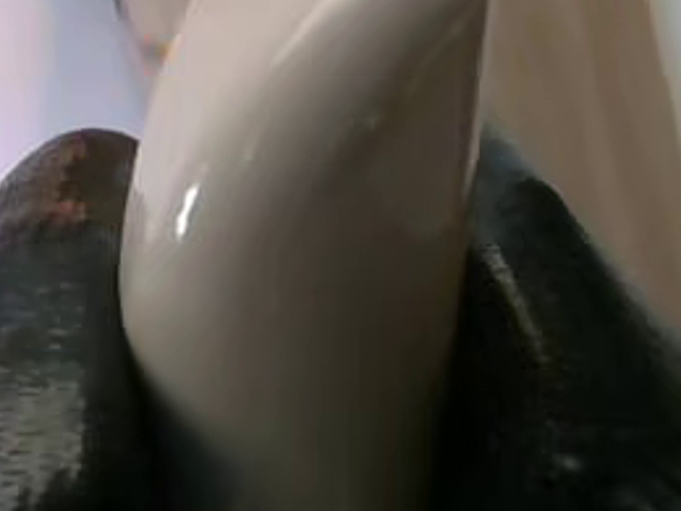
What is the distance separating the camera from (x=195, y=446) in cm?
6.5

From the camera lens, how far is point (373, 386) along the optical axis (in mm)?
64

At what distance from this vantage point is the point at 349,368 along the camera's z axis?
0.06 metres

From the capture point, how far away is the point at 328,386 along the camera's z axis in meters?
0.06

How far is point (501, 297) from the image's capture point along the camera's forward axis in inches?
2.66

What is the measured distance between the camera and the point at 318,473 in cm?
6.7

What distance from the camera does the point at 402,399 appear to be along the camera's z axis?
0.216 feet

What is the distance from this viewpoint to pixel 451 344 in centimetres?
6.8

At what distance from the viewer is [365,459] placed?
2.64 inches
